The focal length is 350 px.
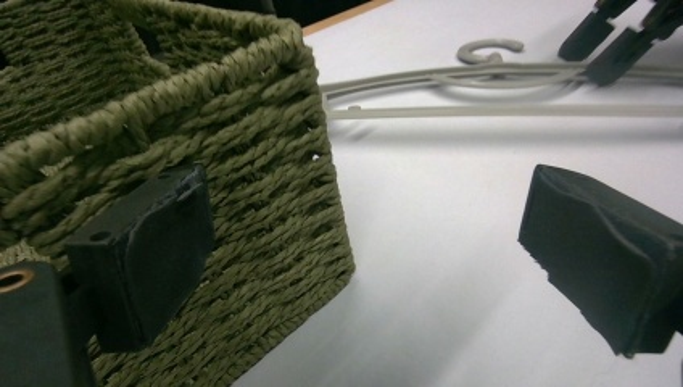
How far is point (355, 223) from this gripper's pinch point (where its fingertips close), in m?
0.098

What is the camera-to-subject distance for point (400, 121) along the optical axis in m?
0.287

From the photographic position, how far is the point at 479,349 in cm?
14.3

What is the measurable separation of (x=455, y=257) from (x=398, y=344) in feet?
0.182

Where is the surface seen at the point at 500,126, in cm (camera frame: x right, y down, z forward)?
(12.0, -5.1, 26.3)

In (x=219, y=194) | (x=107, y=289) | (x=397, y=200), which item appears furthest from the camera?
(x=397, y=200)

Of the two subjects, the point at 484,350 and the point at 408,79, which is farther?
the point at 408,79

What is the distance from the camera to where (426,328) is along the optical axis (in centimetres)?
15.4

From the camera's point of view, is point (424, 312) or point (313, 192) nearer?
point (313, 192)

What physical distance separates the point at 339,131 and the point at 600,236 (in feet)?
0.769

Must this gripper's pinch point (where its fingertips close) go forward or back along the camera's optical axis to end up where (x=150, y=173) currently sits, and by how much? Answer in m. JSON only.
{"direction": "back", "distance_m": 0.022}

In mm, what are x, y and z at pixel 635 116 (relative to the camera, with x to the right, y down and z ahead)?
(211, -55, 250)

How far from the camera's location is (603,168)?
0.699 feet

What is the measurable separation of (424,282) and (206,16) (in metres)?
0.151

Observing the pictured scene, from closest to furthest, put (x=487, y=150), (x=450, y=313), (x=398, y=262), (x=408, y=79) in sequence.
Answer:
(x=450, y=313)
(x=398, y=262)
(x=487, y=150)
(x=408, y=79)

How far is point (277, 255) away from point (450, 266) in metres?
0.089

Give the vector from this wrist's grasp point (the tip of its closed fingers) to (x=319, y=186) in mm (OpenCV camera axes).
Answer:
(-18, -5, 25)

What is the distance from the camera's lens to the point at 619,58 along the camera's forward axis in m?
0.262

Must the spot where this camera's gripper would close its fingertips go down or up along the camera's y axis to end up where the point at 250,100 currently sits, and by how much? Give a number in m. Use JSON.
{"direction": "up", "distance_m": 0.029}

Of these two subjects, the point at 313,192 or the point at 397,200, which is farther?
the point at 397,200

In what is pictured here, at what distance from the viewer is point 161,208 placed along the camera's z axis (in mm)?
70

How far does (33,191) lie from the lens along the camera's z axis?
0.075 metres

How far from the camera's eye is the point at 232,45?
0.440 feet

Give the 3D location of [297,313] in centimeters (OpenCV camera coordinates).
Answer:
(-2.0, 5.4, 15.7)

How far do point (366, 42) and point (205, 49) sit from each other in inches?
12.74

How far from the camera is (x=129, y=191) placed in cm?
8.9

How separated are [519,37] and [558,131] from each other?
0.646 ft
